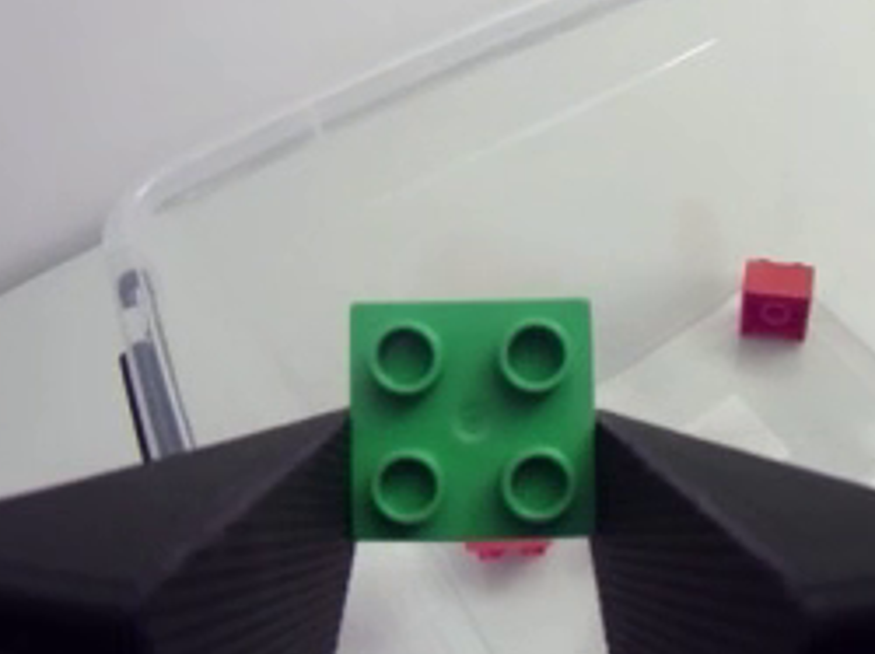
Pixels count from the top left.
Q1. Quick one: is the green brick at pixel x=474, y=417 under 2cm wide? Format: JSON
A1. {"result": false}

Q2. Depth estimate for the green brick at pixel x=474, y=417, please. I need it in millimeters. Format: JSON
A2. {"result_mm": 100}

